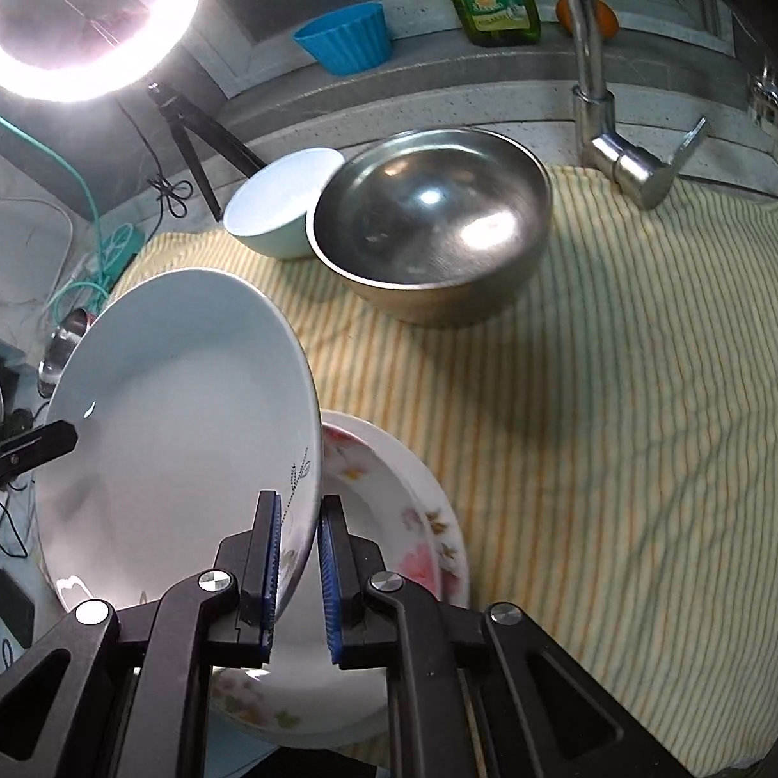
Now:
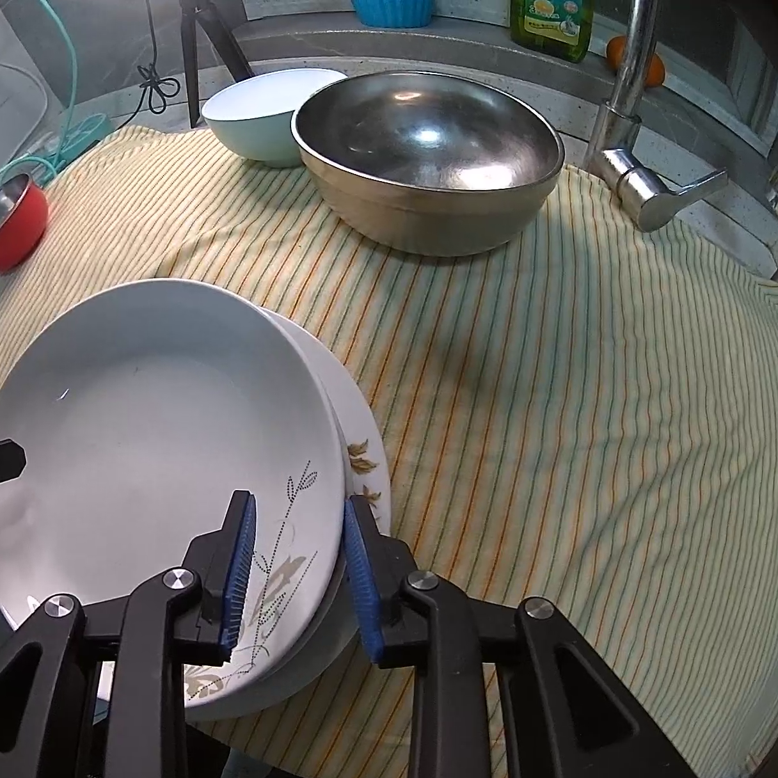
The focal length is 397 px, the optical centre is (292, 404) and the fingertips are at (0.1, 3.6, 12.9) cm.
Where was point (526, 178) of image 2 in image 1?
[527, 214]
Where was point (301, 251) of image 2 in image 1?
[353, 341]
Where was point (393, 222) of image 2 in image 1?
[423, 308]
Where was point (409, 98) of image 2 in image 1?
[400, 169]
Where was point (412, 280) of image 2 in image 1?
[453, 345]
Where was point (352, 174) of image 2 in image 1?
[375, 285]
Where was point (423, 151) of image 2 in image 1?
[429, 213]
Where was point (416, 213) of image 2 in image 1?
[438, 301]
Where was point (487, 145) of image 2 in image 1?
[484, 188]
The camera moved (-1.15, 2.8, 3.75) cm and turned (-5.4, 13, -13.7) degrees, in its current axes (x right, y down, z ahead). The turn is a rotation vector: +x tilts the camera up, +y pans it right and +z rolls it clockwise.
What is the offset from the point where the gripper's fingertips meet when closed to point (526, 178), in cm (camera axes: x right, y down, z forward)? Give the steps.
Match in image 1: (527, 214)
Lens distortion: too large to triangulate
Depth by eye: about 15.6 cm
Right of the camera: about 12.3 cm
Down from the camera: about -11.9 cm
Offset = (right, down, depth) - fingertips = (12.3, -11.9, 15.6) - (0.1, 3.6, 12.9) = (12.2, -15.5, 2.7) cm
Would the fingertips close on that exact spot? no
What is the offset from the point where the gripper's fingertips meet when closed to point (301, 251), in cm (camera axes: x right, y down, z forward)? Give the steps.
Match in image 1: (353, 341)
Lens distortion: too large to triangulate
Depth by eye: about 22.1 cm
Right of the camera: about 0.5 cm
Down from the camera: about -9.0 cm
Offset = (right, down, depth) - fingertips = (0.5, -9.0, 22.1) - (0.1, 3.6, 12.9) = (0.4, -12.6, 9.2) cm
Would the fingertips close on that exact spot? no
